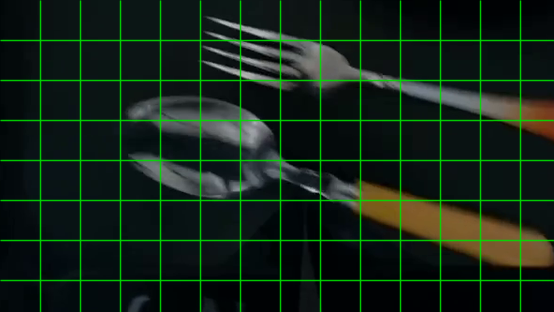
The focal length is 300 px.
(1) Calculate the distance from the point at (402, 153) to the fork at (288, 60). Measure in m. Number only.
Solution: 0.075
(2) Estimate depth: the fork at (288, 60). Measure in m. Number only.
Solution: 0.144
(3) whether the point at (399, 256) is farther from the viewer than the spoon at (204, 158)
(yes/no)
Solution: No.
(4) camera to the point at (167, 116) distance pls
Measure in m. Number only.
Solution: 0.143
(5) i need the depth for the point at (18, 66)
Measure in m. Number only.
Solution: 0.145
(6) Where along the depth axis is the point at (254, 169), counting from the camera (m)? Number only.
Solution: 0.146
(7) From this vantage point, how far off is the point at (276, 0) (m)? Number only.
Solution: 0.141
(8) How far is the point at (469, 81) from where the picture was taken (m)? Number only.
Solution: 0.147
